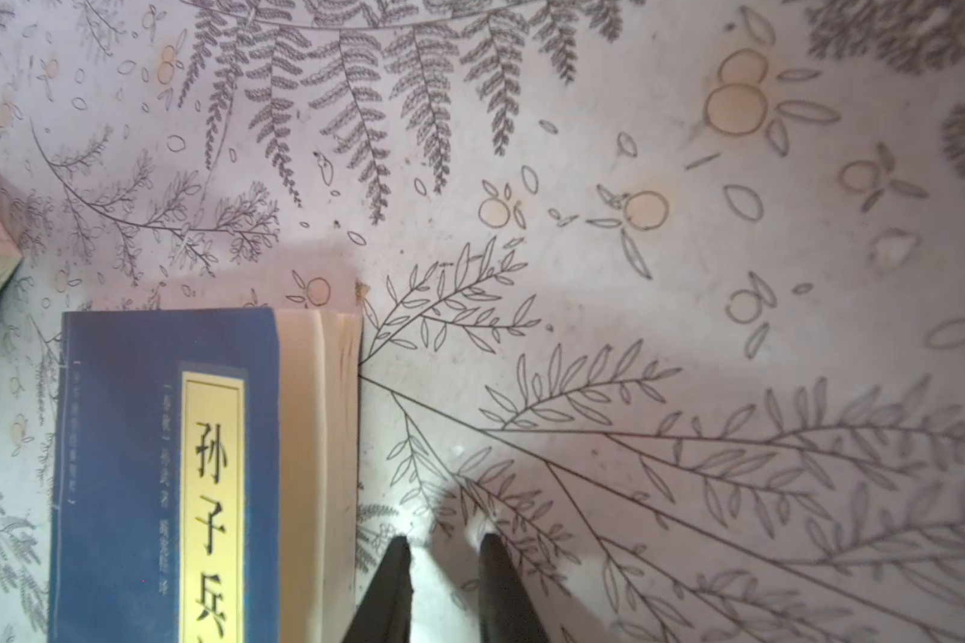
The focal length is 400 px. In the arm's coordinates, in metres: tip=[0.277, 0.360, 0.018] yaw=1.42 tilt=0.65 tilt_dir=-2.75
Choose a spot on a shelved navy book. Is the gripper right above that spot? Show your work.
Shelved navy book: pixel (201, 586)
Spot straight below the gripper: (457, 551)
Error right in the image ≈ -0.050 m
Error up in the image ≈ -0.003 m
Image right, in the arm's axes = (cos(yaw), sin(yaw)) = (cos(1.42), sin(1.42)) = (0.150, 0.989)
Image up, in the arm's axes = (-sin(yaw), cos(yaw)) = (-0.989, 0.150)
Move = error right × image right + error up × image up = -0.050 × (0.150, 0.989) + (-0.003) × (-0.989, 0.150) = (-0.005, -0.050) m
Target = tip + move = (0.277, 0.360) + (-0.005, -0.050) = (0.272, 0.310) m
Length of the move = √((-0.005)² + (-0.050)²) = 0.050 m
Lined up (within 0.02 m)? 0.050 ≥ 0.02, so no
